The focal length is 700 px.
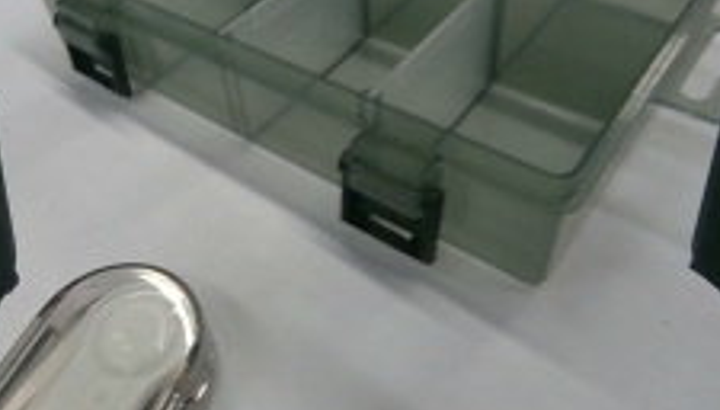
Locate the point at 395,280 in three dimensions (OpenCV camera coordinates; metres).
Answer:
(0.008, 0.019, 0.179)

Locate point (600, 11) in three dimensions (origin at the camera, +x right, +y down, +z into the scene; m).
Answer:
(0.062, -0.051, 0.182)

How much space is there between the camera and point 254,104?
19.2 centimetres

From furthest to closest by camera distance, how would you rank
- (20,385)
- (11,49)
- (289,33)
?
(11,49) → (289,33) → (20,385)

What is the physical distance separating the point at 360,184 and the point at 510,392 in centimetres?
5.7

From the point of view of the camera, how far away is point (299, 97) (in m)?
0.173

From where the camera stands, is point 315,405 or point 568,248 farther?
point 568,248

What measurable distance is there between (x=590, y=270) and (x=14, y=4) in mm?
240

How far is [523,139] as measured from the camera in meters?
0.208

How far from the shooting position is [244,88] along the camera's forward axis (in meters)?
0.189

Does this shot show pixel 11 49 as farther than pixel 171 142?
Yes

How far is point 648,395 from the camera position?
6.23 inches

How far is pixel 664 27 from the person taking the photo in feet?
0.577

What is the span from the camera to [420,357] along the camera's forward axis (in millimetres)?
165

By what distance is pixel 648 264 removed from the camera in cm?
18.0

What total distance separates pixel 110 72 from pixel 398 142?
0.369 ft

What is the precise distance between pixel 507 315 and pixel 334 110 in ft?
0.210

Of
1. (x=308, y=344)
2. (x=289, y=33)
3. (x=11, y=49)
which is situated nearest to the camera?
(x=308, y=344)

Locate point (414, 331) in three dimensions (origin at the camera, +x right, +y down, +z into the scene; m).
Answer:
(0.012, 0.030, 0.170)

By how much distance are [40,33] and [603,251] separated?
21.3 cm

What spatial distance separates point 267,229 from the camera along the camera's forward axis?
19.1cm

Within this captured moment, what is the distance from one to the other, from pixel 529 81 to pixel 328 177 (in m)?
0.070

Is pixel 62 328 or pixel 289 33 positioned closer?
pixel 62 328
